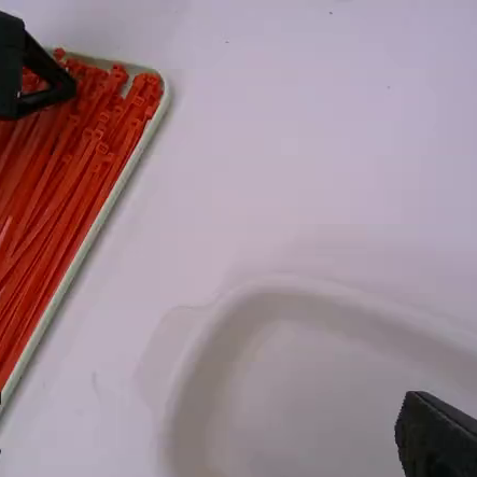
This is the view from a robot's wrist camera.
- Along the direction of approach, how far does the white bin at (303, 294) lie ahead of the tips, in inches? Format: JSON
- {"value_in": 5.2}
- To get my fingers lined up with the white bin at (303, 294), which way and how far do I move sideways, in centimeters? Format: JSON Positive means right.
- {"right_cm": 5.8}
